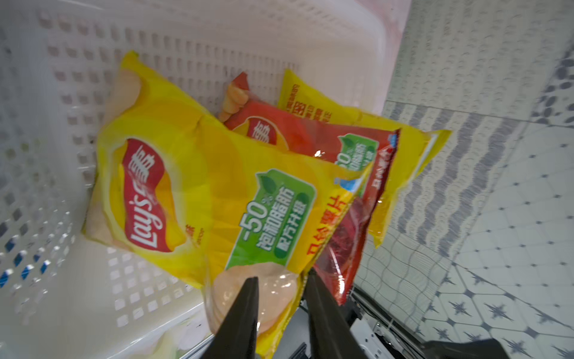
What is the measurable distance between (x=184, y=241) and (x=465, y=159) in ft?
2.049

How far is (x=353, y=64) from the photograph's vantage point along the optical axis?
25.1 cm

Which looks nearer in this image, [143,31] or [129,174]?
[129,174]

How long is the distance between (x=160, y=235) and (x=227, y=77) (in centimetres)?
17.4

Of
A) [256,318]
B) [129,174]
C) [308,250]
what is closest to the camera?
[256,318]

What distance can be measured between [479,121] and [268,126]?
1.758 ft

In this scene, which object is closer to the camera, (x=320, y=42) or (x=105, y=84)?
(x=105, y=84)

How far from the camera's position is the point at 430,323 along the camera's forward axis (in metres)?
0.626

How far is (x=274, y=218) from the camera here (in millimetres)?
114

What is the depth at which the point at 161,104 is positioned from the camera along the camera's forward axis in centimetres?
13.6

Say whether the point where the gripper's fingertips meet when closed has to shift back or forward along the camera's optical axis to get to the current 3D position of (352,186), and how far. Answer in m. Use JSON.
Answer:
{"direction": "forward", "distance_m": 0.023}

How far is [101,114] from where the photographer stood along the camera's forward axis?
173mm

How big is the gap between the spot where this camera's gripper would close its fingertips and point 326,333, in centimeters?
3.4

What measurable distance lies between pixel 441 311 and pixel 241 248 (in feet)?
2.524

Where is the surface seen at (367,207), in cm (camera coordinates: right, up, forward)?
(7.5, -2.7, 18.0)

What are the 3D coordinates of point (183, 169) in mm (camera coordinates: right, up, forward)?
(-61, 3, 124)

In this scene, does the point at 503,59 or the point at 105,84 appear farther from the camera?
the point at 503,59

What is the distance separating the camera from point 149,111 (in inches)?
5.30

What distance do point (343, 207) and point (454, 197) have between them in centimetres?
57.2

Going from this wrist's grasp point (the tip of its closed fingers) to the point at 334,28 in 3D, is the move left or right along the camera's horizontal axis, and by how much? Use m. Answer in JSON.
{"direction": "right", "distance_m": 0.053}

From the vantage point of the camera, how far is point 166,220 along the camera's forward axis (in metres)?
0.131

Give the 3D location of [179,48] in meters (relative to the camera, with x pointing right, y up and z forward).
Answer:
(-0.100, 0.114, 0.192)

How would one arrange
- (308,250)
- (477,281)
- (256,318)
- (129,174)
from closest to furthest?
(256,318)
(308,250)
(129,174)
(477,281)

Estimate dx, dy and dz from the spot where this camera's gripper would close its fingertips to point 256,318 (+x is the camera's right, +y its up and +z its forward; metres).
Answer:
(-0.012, -0.010, -0.005)

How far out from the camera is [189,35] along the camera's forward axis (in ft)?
0.633

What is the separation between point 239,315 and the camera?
70mm

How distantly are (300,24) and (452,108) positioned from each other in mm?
489
